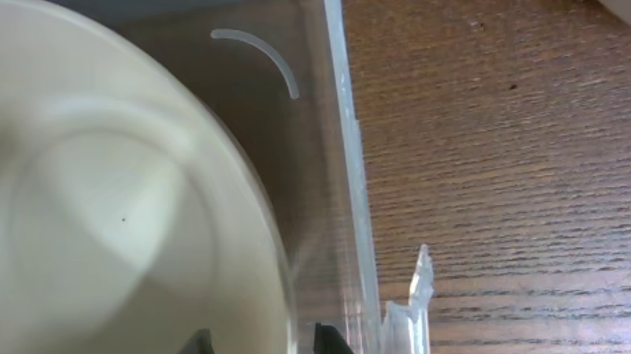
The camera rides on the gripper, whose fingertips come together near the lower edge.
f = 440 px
**I'd like to know the vertical offset, gripper frame, from my fingers' line to the container at (226, 8).
(A) up 2.5in
(B) down 2.5in**
A

**Estimate how much forward motion is left before the fingertips draw even with the container at (226, 8).
(A) 2.0in
(B) 8.1in
(C) 4.0in
(D) 1.0in**
C

